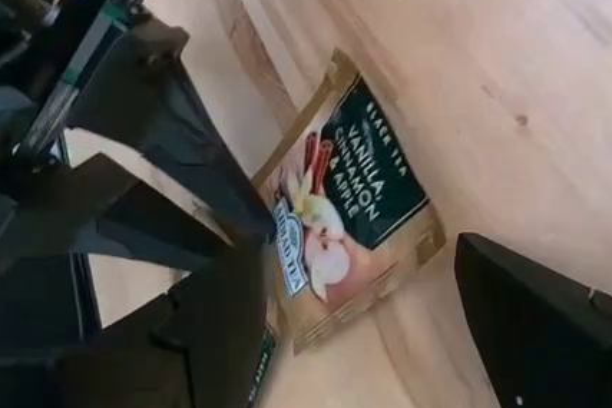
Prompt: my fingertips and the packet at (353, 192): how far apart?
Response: It's 22 mm.

